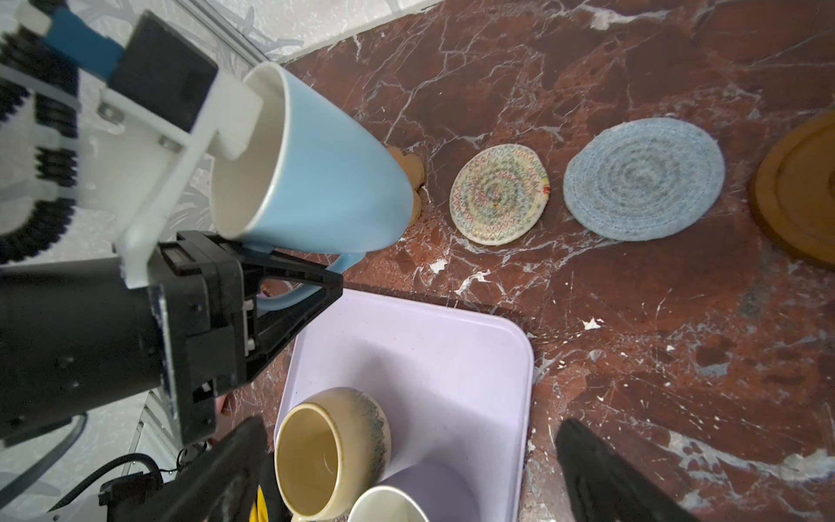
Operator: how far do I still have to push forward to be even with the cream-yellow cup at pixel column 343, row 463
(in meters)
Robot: approx. 0.087 m
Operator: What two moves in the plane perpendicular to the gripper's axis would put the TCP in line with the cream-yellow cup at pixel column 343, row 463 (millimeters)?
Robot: 49 mm left; 161 mm down
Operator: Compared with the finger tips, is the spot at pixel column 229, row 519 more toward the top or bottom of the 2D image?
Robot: bottom
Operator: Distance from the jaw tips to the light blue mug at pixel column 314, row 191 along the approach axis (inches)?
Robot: approx. 3.1 in
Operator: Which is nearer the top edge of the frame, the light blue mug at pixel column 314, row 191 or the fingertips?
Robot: the light blue mug at pixel column 314, row 191
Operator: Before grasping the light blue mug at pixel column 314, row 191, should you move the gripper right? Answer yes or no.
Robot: no
